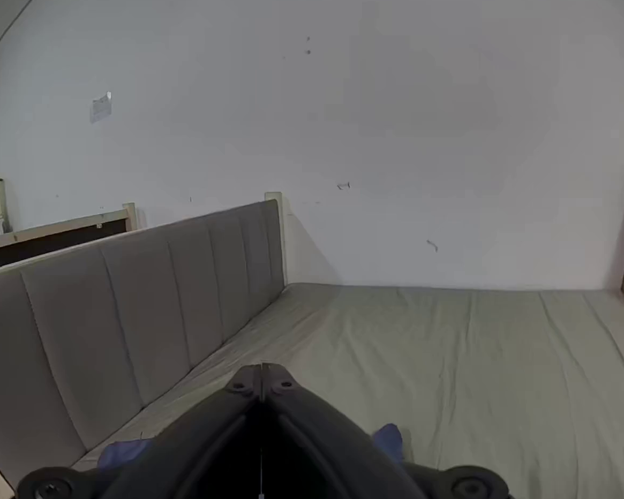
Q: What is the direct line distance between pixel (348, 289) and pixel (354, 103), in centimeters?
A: around 69.9cm
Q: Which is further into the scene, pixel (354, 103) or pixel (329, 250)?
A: pixel (329, 250)
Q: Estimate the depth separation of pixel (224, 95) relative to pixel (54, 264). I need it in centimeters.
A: around 82.3cm
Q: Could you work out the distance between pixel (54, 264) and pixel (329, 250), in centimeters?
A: around 98.2cm
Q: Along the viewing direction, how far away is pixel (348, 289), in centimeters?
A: around 116.5cm
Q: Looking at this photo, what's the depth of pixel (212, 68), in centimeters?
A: around 114.6cm
